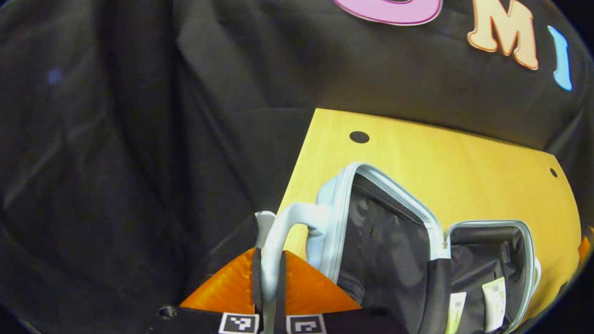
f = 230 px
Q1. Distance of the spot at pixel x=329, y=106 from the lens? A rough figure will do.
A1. 68 cm

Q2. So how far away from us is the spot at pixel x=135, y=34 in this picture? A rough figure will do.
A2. 32 cm

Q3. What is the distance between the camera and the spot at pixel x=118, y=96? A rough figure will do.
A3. 34 cm

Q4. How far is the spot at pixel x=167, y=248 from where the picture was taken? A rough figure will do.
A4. 56 cm

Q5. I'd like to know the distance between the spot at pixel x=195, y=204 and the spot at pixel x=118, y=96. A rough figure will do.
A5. 50 cm

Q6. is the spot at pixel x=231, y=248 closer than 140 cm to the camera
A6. yes

